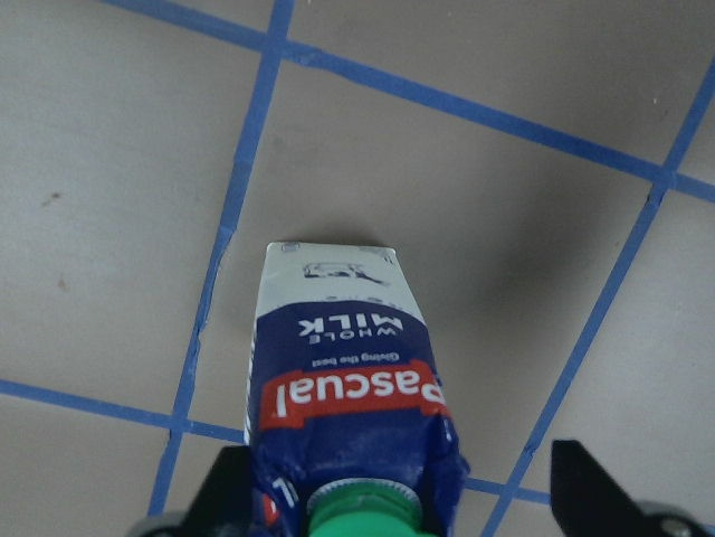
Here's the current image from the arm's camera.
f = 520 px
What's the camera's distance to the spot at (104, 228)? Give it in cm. About 28.9 centimetres
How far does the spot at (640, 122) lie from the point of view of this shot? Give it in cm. About 29.3 centimetres
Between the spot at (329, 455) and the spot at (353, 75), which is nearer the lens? The spot at (329, 455)
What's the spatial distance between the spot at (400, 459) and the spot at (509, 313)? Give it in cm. About 20.7 centimetres
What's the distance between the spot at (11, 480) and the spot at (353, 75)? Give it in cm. About 33.8 centimetres
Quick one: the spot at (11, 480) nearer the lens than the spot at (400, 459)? No
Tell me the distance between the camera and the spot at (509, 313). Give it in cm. About 32.8 centimetres
